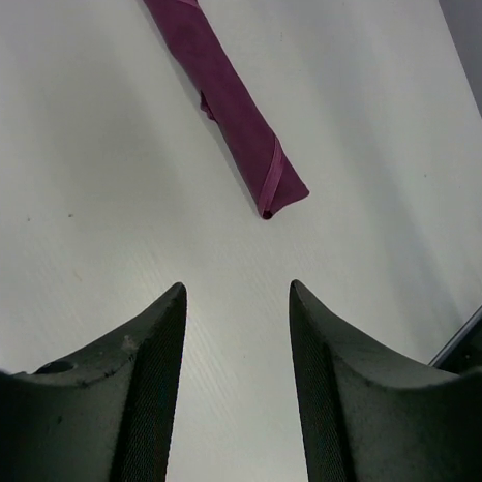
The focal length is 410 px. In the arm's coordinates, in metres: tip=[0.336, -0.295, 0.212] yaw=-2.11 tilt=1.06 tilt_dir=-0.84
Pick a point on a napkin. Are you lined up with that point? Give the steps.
Napkin: at (217, 84)
Going straight down, the gripper lands at: (121, 283)
Gap right in the picture: about 0.071 m
Gap up in the picture: about 0.170 m
Picture right, in the arm's axes = (cos(yaw), sin(yaw)) = (cos(-2.11), sin(-2.11)) = (-0.513, -0.858)
Picture up, in the arm's axes = (-sin(yaw), cos(yaw)) = (0.858, -0.513)
Move = gap right * picture right + gap up * picture up = 0.071 * (-0.513, -0.858) + 0.170 * (0.858, -0.513) = (0.109, -0.148) m
Target = tip + move = (0.336, -0.295) + (0.109, -0.148) = (0.445, -0.443) m
Length of the move = sqrt(0.109^2 + (-0.148)^2) = 0.184 m
Lined up (within 0.02 m)? 0.184 >= 0.02, so no
